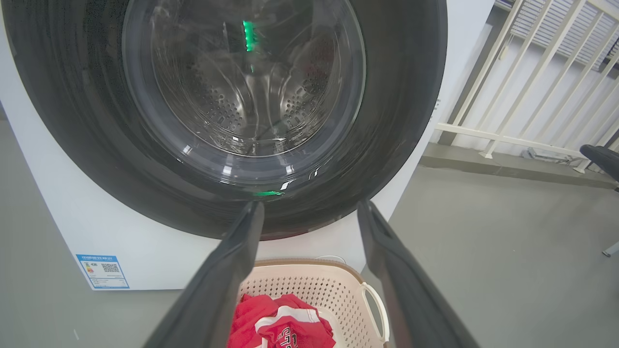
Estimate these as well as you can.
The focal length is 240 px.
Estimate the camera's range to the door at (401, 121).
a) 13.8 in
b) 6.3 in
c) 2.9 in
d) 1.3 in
a
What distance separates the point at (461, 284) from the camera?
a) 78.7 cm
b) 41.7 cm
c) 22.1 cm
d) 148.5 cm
a
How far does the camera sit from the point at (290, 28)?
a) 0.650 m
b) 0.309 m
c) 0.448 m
b
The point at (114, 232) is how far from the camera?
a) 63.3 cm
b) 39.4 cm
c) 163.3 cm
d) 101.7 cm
b
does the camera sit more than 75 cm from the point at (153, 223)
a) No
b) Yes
a
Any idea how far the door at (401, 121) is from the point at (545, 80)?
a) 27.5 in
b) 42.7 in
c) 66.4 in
c
